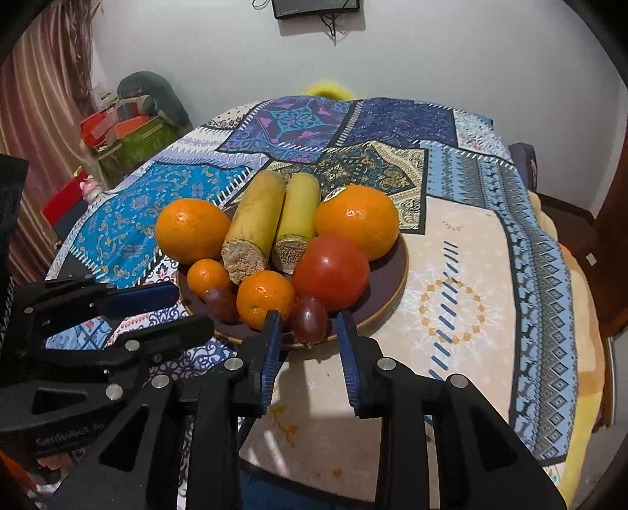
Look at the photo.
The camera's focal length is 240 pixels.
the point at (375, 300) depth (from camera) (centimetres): 15
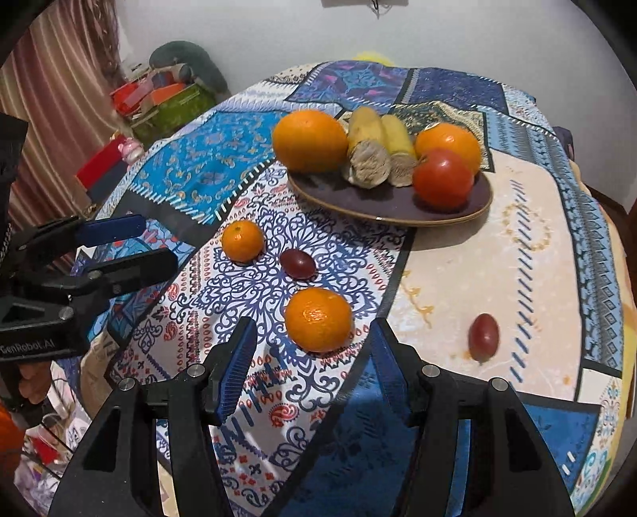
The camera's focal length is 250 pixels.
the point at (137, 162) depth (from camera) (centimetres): 31
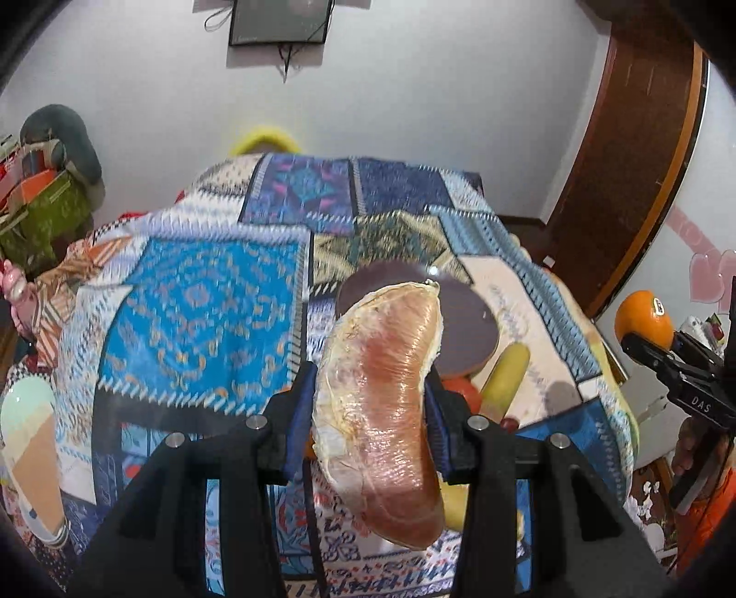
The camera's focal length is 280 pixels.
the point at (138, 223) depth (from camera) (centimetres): 36
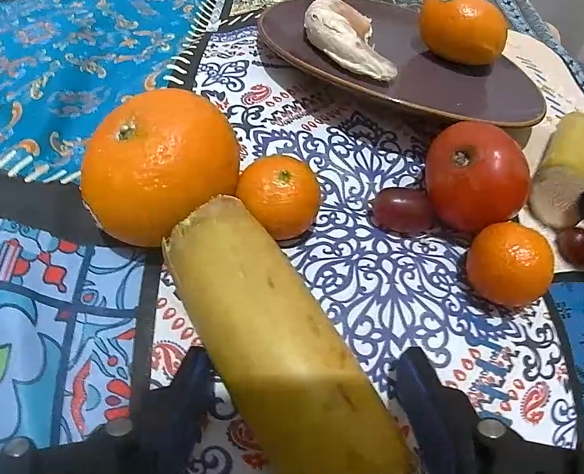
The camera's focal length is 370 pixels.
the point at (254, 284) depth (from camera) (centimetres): 11
